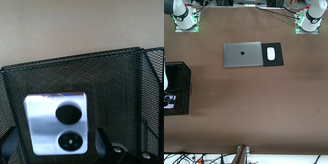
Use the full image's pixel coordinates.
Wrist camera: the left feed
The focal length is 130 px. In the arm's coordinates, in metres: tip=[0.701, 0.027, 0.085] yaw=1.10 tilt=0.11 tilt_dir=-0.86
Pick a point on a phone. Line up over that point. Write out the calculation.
Phone: pixel (43, 128)
Where the gripper would land: (57, 130)
Gap right in the image ≈ -0.018 m
Gap up in the image ≈ 0.003 m
Image right, in the arm's axes = (cos(yaw), sin(yaw)) = (cos(1.10), sin(1.10)) = (0.454, 0.891)
Image up, in the arm's axes = (-sin(yaw), cos(yaw)) = (-0.891, 0.454)
Move = gap right · image right + gap up · image up = -0.018 · (0.454, 0.891) + 0.003 · (-0.891, 0.454) = (-0.011, -0.015) m
Goal = tip + move = (0.701, 0.027) + (-0.011, -0.015) = (0.690, 0.012) m
Distance to move = √((-0.011)² + (-0.015)²) = 0.019 m
Lined up before the move (within 0.02 m)? 0.019 < 0.02, so yes
